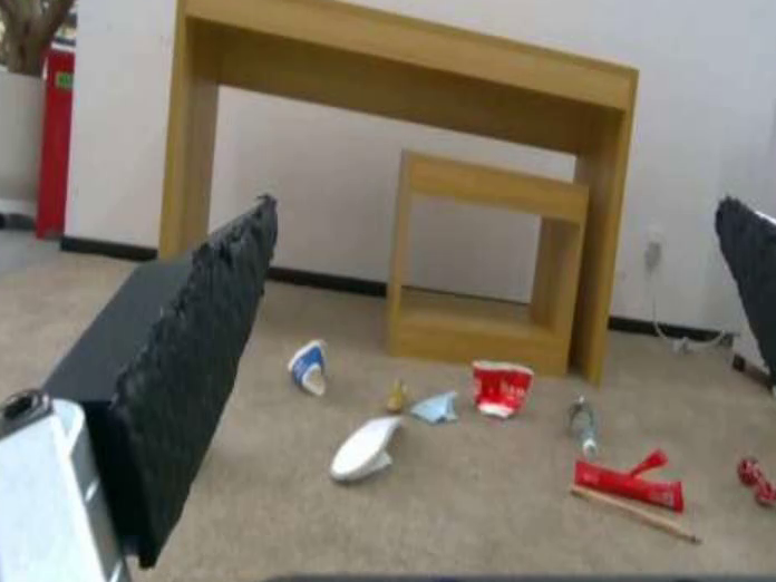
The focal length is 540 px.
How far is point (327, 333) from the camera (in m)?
1.705
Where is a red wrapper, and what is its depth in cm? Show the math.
Position in the image: (665, 494)
Edges: (576, 471), (682, 497)
Size in pixels = sqrt((682 - 576)**2 + (497 - 471)**2) = 109 px
Real size ~ 21.9 cm
Depth = focal length * real size / size in pixels = 540 * 21.9 / 109 = 108.5 cm
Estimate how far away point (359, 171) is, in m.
2.154
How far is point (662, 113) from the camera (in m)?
2.301
